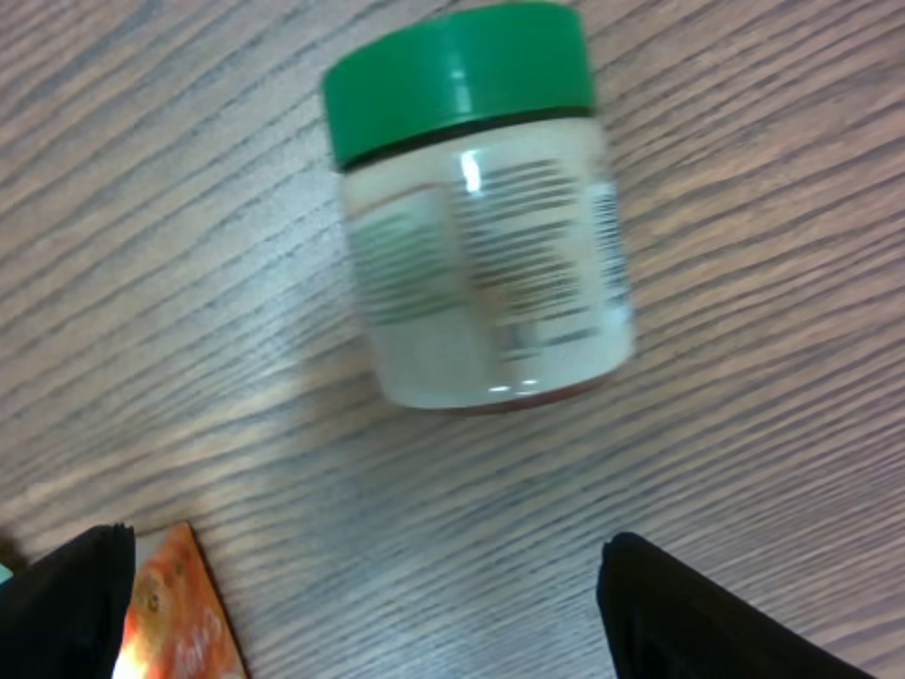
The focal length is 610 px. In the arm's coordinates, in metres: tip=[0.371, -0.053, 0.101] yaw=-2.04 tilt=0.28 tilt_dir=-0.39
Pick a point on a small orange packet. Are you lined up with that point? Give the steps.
Small orange packet: pixel (180, 647)
Where the gripper would land: (379, 393)
Error right in the picture ≈ -0.058 m
Error up in the picture ≈ -0.071 m
Picture right, in the arm's axes = (cos(yaw), sin(yaw)) = (cos(-2.04), sin(-2.04)) = (-0.452, -0.892)
Picture up, in the arm's axes = (-sin(yaw), cos(yaw)) = (0.892, -0.452)
Move = error right · picture right + error up · picture up = -0.058 · (-0.452, -0.892) + (-0.071) · (0.892, -0.452) = (-0.037, 0.084) m
New position = tip + move = (0.371, -0.053) + (-0.037, 0.084) = (0.334, 0.031) m
Distance to move = √((-0.037)² + 0.084²) = 0.092 m
Lined up (within 0.02 m)? 0.092 ≥ 0.02, so no
